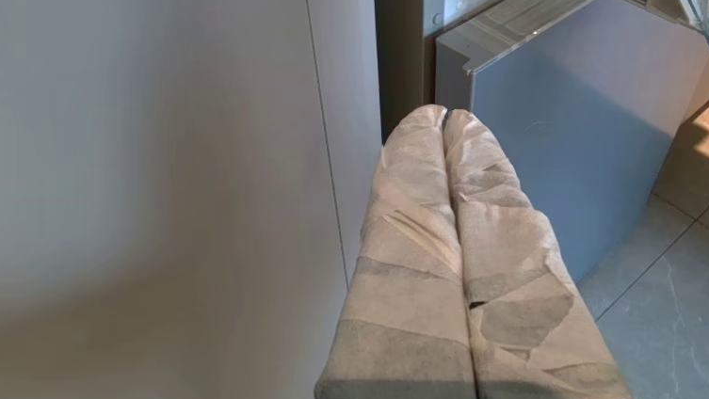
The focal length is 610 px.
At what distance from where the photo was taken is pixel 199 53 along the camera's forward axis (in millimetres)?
419

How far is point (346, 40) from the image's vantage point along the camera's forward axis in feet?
1.67

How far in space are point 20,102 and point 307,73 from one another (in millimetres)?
214

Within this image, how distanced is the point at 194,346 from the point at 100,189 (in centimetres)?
24.1

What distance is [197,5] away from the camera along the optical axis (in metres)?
0.40

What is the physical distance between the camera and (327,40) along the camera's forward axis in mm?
494

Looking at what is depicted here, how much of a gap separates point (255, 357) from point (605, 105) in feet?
1.71

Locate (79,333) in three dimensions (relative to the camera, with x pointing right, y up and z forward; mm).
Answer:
(-218, -105, 505)

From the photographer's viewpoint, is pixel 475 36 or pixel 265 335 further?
pixel 265 335

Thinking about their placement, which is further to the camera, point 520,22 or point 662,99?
point 662,99

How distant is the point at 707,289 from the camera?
1.23 m

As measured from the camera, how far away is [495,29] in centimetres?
55.0

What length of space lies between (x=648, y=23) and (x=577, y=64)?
148 millimetres

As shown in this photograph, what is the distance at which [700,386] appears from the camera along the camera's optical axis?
1116 millimetres

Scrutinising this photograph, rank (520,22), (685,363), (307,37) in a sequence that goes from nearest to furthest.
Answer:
1. (307,37)
2. (520,22)
3. (685,363)

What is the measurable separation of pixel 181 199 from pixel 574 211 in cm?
63.7

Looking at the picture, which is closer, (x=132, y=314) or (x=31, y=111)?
(x=31, y=111)

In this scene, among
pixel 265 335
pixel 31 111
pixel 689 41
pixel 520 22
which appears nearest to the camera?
pixel 31 111

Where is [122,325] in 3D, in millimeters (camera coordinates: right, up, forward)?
(-194, -104, 534)

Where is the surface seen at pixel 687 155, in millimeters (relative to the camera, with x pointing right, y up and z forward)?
(798, 105, 1437)

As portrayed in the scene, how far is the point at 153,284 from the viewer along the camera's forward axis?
1.737 feet

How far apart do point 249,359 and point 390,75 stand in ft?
1.16

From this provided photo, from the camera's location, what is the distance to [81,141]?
1.316 feet
